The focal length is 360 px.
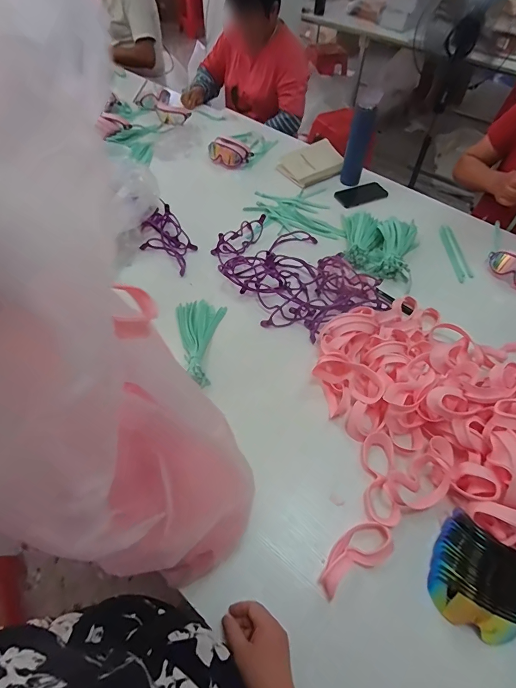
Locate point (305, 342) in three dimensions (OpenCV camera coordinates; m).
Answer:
(0.106, -0.003, 0.814)

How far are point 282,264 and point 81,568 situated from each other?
3.905ft

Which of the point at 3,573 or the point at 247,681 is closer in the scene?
the point at 247,681

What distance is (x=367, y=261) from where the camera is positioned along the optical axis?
0.930 meters

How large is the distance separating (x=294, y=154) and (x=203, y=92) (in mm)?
584

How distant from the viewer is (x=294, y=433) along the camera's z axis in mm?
727

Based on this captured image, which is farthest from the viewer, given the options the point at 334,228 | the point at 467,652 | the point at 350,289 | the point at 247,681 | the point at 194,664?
the point at 334,228

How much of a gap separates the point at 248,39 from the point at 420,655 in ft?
6.141

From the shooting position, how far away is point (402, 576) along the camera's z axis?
0.589m

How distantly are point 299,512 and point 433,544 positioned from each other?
0.219m

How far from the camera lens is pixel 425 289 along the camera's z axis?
3.083ft

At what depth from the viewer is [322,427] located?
0.713 meters

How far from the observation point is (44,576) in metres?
1.189

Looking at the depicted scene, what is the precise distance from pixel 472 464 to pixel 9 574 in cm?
136.6

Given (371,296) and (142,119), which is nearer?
(371,296)

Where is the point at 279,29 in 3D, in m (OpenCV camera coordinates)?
(0.084, -1.209, 1.397)

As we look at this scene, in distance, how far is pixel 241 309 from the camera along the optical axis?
892 mm

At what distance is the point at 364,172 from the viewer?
1172 mm

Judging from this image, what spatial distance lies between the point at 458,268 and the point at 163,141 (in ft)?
3.467

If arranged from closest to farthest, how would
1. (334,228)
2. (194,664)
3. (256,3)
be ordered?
(194,664)
(334,228)
(256,3)

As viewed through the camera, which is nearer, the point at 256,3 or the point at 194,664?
the point at 194,664

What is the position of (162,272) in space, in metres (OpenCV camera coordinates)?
(-0.243, -0.183, 0.928)

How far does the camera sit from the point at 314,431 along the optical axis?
715mm
